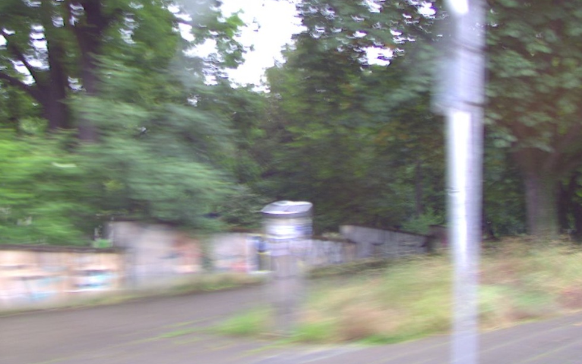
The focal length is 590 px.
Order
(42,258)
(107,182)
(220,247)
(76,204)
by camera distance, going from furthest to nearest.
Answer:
(220,247) → (107,182) → (76,204) → (42,258)

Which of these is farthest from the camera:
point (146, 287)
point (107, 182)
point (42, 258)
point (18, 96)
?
point (18, 96)

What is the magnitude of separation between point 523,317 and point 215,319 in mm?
4485

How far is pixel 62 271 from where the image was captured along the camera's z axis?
32.4ft

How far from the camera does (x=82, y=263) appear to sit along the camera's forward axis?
33.8 feet

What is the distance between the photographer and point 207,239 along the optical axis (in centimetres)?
1381

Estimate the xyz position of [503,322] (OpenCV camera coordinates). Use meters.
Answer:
(2.88, 1.90, 8.84)

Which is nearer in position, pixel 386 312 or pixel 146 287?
pixel 386 312

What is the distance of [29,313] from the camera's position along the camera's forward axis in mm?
8920

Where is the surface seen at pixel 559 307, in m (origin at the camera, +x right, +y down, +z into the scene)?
(4.04, 1.89, 9.98)

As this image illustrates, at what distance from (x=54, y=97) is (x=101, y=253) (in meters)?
13.8

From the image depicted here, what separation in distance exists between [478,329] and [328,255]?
12233mm

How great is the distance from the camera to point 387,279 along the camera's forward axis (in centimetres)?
932

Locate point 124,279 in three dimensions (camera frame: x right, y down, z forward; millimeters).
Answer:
(-3286, 1864, 11266)

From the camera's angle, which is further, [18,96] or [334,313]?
[18,96]

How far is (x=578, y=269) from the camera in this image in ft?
39.0

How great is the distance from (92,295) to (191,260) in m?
3.24

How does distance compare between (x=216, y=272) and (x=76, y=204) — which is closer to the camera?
(x=76, y=204)

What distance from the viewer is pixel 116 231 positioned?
1154 cm

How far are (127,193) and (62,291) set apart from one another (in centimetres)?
261

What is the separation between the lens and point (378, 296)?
348 inches

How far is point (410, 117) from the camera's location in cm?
2936

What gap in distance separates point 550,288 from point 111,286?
7659mm
